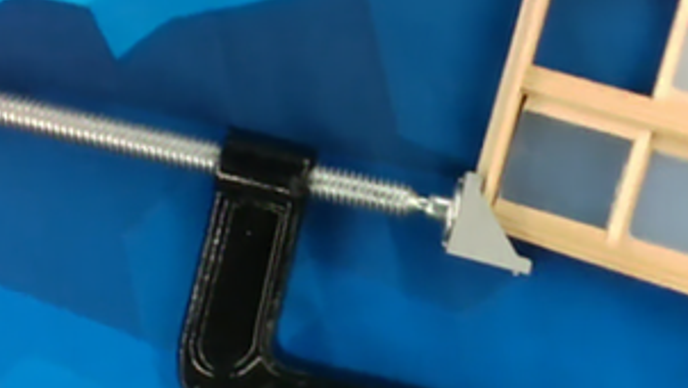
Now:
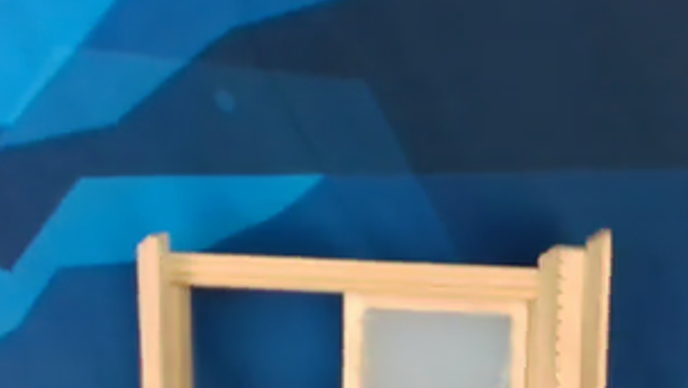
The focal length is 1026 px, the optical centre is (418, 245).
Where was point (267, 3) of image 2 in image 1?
out of view
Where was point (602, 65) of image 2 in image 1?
out of view
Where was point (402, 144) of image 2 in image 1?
out of view
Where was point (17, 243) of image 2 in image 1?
out of view
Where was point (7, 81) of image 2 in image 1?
out of view
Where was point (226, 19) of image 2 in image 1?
out of view
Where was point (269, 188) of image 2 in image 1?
out of view
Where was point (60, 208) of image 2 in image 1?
out of view
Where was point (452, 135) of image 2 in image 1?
out of view
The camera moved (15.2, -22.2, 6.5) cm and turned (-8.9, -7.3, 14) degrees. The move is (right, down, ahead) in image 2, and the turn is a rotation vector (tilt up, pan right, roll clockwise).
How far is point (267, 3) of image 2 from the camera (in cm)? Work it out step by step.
Match in image 1: out of view, so can't triangulate
Depth ≈ 32.5 cm
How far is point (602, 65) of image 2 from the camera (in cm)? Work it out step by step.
Match in image 1: out of view, so can't triangulate
Depth ≈ 32.0 cm
